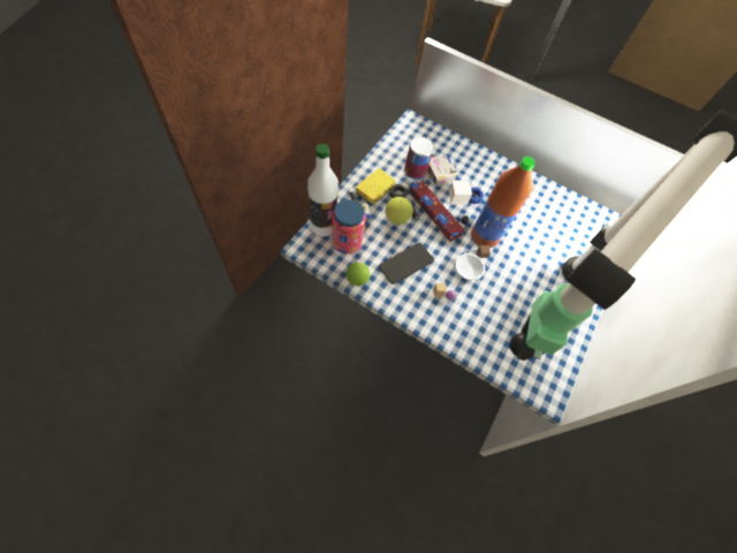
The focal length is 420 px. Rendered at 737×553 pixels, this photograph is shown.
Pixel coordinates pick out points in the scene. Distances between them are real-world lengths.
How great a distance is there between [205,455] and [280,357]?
416 millimetres

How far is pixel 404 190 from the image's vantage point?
1286mm

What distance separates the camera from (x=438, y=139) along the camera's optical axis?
1428 millimetres

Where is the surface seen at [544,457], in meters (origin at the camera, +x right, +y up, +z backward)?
(0.644, -0.665, -1.547)

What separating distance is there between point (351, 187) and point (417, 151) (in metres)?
0.224

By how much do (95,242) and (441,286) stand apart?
1539mm

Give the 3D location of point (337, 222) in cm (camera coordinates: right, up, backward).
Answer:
(-7.8, 13.6, -107.5)

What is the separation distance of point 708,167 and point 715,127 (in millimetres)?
86

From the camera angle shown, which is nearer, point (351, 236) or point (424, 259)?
point (351, 236)

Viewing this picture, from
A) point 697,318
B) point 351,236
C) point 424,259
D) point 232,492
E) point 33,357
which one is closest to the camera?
point 697,318

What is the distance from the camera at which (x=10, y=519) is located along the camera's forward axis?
1.323 m

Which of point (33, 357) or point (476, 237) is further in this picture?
point (33, 357)

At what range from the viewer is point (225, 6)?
919 mm

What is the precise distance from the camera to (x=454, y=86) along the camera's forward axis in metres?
1.385

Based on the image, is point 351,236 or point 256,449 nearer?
point 351,236

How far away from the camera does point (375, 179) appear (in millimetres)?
1287

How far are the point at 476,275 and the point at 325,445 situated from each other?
0.822 meters

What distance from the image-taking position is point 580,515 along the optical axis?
57.74 inches

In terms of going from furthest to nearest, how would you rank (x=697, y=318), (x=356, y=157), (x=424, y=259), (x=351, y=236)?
(x=356, y=157) → (x=424, y=259) → (x=351, y=236) → (x=697, y=318)

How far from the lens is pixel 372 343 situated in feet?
5.571

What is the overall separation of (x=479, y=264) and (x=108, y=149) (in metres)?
1.891

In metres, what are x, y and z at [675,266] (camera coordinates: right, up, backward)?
(0.658, 0.021, -0.905)

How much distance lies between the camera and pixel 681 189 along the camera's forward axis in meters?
0.653
